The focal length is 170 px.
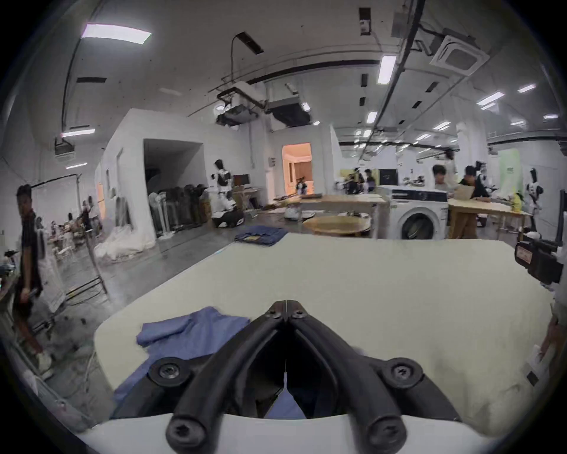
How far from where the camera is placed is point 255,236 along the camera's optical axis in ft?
3.13

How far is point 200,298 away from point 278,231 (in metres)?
0.67

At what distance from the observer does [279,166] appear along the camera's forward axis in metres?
6.34

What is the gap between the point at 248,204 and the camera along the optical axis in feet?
15.69

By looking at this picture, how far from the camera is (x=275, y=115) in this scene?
468.2cm

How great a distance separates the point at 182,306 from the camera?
42.5 centimetres

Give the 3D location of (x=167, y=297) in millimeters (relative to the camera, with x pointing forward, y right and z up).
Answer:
(457, -400, -241)

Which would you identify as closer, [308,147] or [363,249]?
[363,249]

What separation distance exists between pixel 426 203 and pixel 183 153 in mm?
5903

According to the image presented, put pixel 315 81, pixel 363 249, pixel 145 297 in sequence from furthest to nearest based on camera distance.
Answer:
pixel 315 81, pixel 363 249, pixel 145 297

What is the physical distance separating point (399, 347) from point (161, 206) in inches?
167.21

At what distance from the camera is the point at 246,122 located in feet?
18.12

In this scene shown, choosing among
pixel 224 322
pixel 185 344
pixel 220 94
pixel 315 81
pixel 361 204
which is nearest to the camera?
pixel 185 344

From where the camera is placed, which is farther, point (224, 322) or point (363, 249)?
point (363, 249)

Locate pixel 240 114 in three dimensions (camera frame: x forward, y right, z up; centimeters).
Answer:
(459.5, -142.3, 370.5)

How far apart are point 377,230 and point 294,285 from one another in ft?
4.56

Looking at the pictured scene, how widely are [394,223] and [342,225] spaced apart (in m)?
0.57

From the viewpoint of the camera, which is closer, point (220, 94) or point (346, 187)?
point (346, 187)

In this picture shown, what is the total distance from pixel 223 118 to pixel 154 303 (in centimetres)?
601.9

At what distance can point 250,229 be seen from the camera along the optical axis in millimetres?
1074

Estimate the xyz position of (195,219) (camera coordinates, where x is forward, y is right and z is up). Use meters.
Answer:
(4.277, -2.469, 0.215)

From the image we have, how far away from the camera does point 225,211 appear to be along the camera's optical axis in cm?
364.1

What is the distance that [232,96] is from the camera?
13.760 ft
